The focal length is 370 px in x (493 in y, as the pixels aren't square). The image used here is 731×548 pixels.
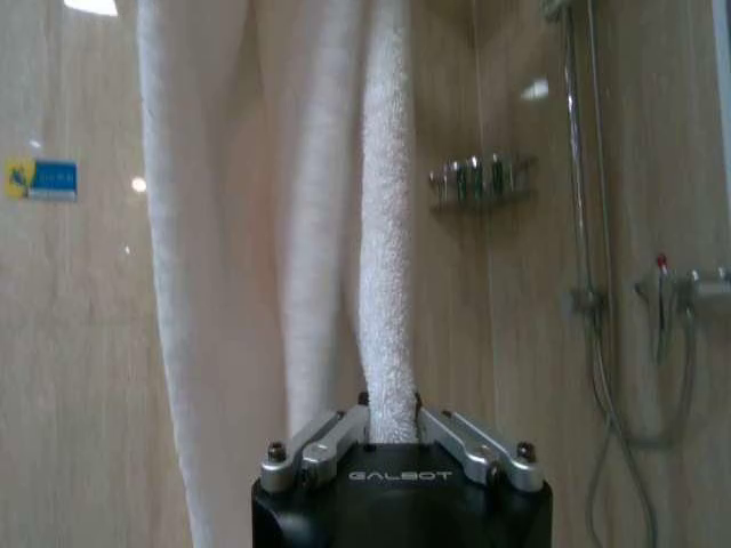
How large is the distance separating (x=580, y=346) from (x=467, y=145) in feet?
1.94

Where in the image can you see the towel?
[383, 274]

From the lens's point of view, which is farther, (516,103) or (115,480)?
(516,103)

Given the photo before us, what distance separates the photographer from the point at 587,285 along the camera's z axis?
2.807ft

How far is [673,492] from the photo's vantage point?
0.74 meters

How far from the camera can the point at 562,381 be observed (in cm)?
96.7

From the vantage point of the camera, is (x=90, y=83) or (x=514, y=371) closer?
(x=90, y=83)

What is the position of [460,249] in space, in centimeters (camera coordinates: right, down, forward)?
(29.6, -7.5, 119.6)

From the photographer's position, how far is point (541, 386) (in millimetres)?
1021

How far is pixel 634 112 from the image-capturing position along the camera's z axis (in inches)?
31.67

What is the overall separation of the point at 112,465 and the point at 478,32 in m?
1.40

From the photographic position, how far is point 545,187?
1018 millimetres

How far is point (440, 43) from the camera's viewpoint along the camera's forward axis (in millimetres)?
1221

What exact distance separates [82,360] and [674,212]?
4.109 ft

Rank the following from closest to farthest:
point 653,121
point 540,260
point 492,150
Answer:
point 653,121
point 540,260
point 492,150

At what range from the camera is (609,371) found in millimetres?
846

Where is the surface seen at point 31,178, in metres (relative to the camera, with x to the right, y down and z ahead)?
(-0.721, -0.163, 0.794)

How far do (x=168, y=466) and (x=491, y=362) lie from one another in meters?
0.93
